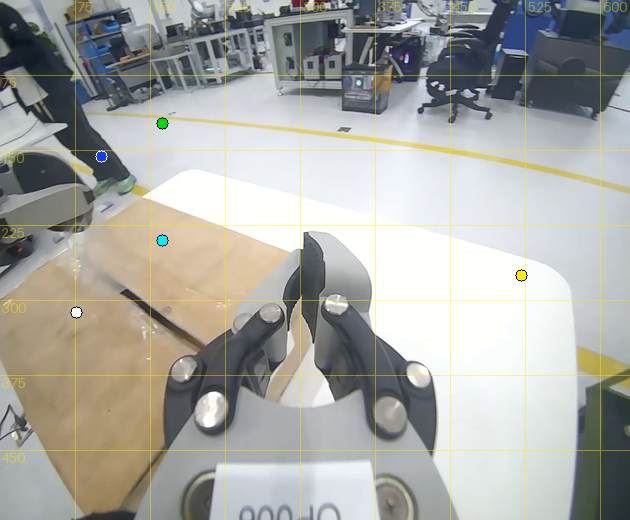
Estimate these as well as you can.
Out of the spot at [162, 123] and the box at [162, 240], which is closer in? That would be the box at [162, 240].
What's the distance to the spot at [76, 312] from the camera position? Estimated at 0.24 metres.
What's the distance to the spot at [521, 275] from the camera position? About 0.37 metres.
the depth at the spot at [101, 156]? Roughly 1.83 metres from the viewpoint.
